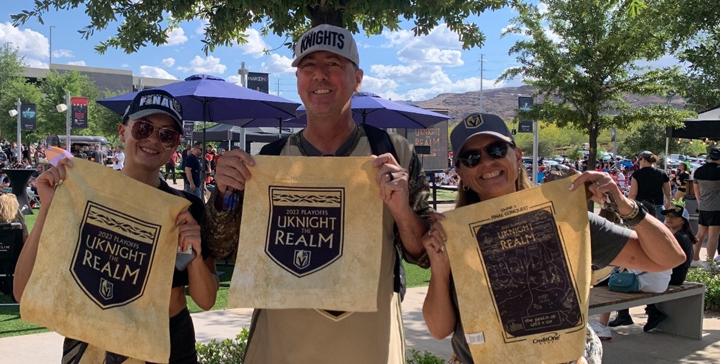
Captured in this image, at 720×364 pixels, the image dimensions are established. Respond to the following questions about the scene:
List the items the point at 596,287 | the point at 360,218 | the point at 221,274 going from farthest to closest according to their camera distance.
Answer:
the point at 221,274 > the point at 596,287 > the point at 360,218

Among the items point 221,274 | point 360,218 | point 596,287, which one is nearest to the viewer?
point 360,218

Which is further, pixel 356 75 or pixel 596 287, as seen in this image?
pixel 596 287

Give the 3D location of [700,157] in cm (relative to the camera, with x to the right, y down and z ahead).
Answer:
(3484, -253, 5903)

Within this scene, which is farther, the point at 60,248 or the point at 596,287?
the point at 596,287

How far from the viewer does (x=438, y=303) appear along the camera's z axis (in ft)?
7.59

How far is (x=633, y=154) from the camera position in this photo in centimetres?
5612

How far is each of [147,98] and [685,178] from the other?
16570mm

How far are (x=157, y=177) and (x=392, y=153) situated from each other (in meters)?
1.06

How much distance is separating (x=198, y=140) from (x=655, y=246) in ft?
70.2

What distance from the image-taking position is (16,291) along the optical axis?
7.66 ft

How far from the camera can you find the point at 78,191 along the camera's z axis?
2270 mm

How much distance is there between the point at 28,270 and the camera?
227 centimetres

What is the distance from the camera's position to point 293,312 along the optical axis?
7.24 feet

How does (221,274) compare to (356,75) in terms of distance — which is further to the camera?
(221,274)

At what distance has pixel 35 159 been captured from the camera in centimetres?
3142

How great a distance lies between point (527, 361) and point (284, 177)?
116 cm

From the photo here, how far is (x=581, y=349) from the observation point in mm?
2219

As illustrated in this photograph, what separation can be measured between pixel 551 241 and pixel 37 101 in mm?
54809

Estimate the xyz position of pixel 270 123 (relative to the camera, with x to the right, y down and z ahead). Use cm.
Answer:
(-238, -156, 1535)

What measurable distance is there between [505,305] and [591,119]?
9191 mm

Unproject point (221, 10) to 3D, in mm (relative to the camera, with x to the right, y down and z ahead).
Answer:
(-829, -1031, 3471)

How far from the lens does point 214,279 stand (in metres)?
2.45
